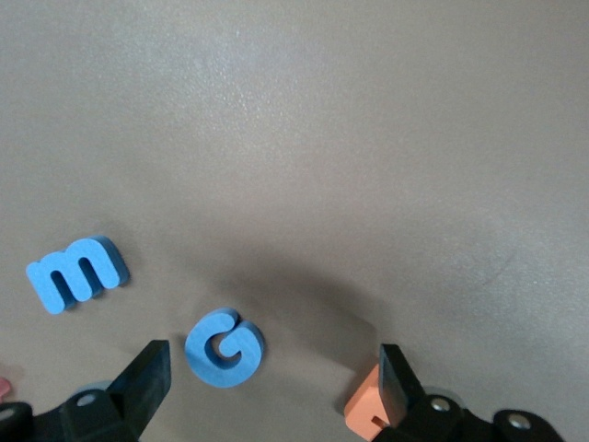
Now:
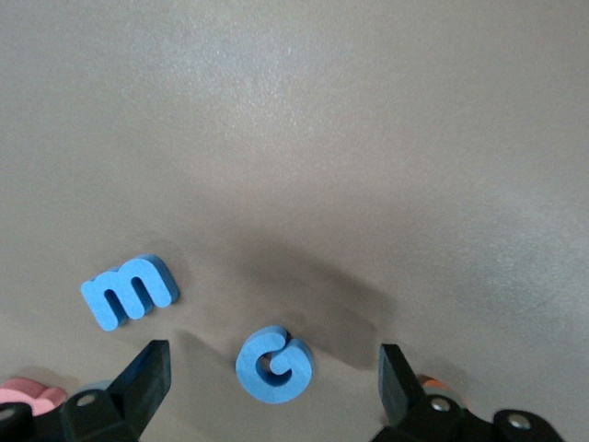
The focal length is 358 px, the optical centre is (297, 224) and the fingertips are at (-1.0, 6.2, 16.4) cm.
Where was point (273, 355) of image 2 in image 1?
[222, 336]
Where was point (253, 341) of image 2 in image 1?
[203, 322]
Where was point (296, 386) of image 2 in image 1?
[246, 369]
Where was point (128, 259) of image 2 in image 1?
[76, 239]
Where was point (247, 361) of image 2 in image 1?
[196, 343]
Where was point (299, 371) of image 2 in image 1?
[249, 353]
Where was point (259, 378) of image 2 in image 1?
[207, 361]
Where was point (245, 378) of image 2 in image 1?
[193, 360]
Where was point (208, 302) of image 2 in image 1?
[160, 285]
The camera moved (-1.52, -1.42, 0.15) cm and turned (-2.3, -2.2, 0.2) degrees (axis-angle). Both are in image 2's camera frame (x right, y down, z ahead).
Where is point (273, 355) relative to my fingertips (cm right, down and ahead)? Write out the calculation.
Same point in image 1: (222, 336)
Lens distortion: small
With the camera's turn undone = (222, 336) rotated by (2.3, 2.2, -0.2) degrees = (237, 320)
Shift in x = 237 - 273 = -36 px
Pixels from centre = 237 - 297 = -60 px
Depth = (focal length × move right - pixels from centre × move ahead) / shift = (358 × (-1.52) - (-60) × 0.15) / (-36) = (-544.16 - (-9)) / (-36) = -535.16 / (-36) = 14.9 cm
Right of the camera = (x - centre x) × depth / focal length = (273 - 297) × 14.9 / 358 = -1.0 cm
Down from the camera = (y - centre y) × depth / focal length = (355 - 224) × 14.9 / 358 = 5.5 cm
Offset = (right, down, depth) - fingertips = (-1.0, 5.5, 14.9) - (-1.0, 6.2, 16.4) = (0.0, -0.7, -1.5) cm
Between the fingers? yes
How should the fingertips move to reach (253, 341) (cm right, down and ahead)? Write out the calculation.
Same point in image 1: (203, 322)
Lens distortion: small
With the camera's turn undone = (203, 322) rotated by (2.3, 2.2, -0.2) degrees = (219, 306)
Shift in y = 306 - 341 = -35 px
Pixels from centre = 306 - 224 = 82 px
Depth = (focal length × move down - pixels from centre × move ahead) / shift = (358 × (-1.42) - 82 × 0.15) / (-35) = (-508.36 - 12.3) / (-35) = -520.66 / (-35) = 14.9 cm
Right of the camera = (x - centre x) × depth / focal length = (253 - 297) × 14.9 / 358 = -1.8 cm
Down from the camera = (y - centre y) × depth / focal length = (341 - 224) × 14.9 / 358 = 4.9 cm
Offset = (right, down, depth) - fingertips = (-1.8, 4.9, 14.9) - (-1.0, 6.2, 16.4) = (-0.8, -1.3, -1.5) cm
Between the fingers? maybe
